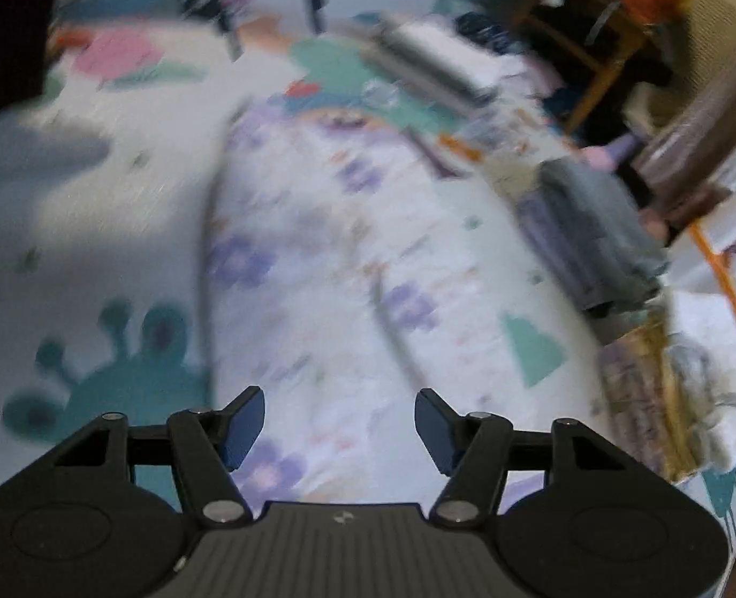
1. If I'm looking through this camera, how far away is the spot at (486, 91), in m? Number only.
0.618
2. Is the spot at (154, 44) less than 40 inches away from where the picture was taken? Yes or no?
Yes.
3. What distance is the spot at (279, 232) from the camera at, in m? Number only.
0.357
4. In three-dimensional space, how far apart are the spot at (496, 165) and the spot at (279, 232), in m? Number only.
0.454
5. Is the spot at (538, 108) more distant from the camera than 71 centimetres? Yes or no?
Yes.
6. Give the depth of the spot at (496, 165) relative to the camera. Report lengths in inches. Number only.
25.3
